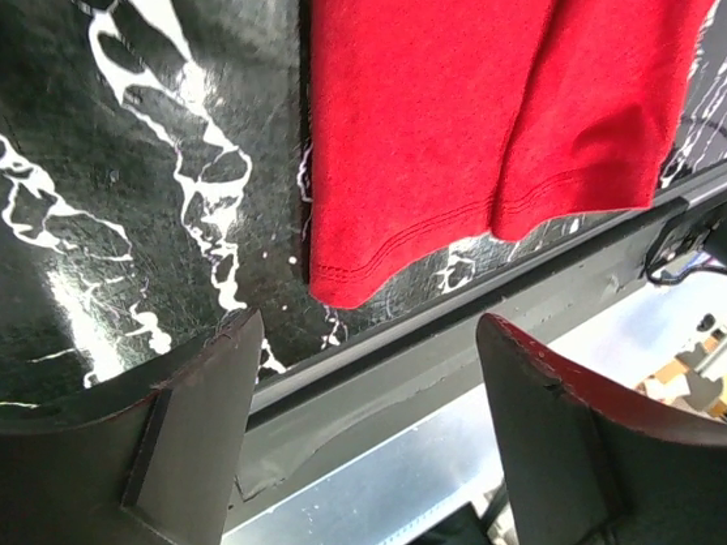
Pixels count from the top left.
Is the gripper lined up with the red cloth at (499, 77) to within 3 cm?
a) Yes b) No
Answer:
b
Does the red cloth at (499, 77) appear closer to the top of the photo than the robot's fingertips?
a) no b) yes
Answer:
b
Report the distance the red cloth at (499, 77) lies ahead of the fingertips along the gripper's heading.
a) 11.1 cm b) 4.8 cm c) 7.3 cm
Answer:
a
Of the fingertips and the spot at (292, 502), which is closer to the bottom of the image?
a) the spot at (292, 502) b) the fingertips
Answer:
a
